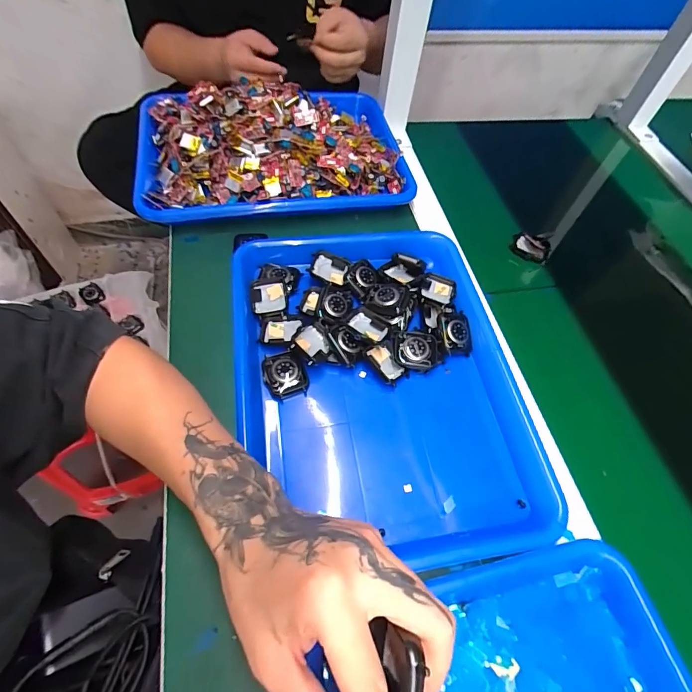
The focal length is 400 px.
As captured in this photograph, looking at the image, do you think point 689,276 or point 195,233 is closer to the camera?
point 195,233

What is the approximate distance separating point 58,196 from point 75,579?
1.227 m

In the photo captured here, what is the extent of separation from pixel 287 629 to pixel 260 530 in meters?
0.049

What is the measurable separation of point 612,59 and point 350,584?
162.3 centimetres

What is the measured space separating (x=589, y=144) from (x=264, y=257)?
66.4cm

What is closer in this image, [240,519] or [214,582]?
[240,519]

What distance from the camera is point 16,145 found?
1.014 metres

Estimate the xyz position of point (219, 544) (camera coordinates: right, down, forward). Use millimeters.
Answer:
(-71, 111, 222)

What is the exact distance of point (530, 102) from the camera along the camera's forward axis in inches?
55.24

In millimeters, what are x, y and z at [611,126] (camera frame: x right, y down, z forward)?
(470, -388, 703)

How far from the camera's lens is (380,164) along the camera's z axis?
1.664ft

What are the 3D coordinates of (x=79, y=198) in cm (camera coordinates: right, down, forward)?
(-81.2, -45.0, 121.4)

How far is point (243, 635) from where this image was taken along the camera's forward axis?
0.195 m

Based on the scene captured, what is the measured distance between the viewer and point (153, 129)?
511 mm

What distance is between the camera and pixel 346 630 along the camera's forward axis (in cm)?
17.0

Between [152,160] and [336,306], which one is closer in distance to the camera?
[336,306]

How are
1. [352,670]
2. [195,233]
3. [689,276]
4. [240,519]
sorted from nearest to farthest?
[352,670]
[240,519]
[195,233]
[689,276]

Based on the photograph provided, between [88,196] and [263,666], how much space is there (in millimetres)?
1405

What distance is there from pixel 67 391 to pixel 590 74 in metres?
1.646

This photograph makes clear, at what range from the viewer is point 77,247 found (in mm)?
1320

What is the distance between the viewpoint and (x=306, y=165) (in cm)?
47.8

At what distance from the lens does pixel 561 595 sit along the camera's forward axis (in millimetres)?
297

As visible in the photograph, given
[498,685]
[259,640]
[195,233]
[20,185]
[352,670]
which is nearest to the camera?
[352,670]
